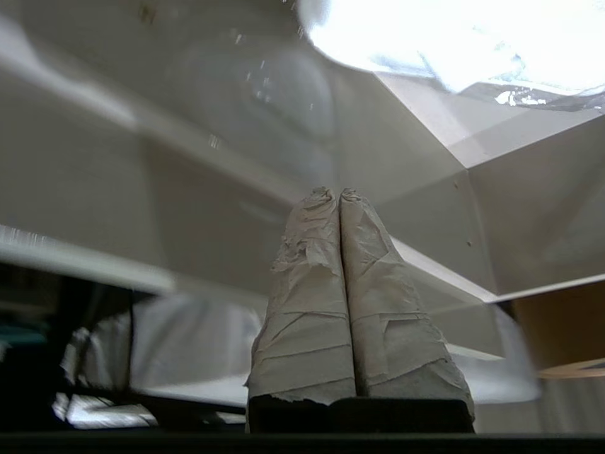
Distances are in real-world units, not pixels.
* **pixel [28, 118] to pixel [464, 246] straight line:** 349 mm.
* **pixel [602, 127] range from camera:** 385 mm.
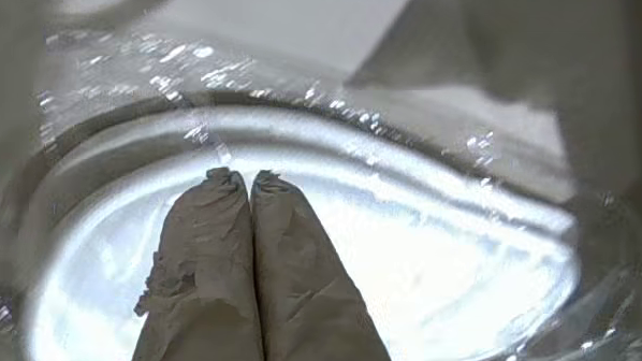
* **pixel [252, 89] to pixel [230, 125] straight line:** 15 mm.
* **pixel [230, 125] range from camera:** 220 mm.
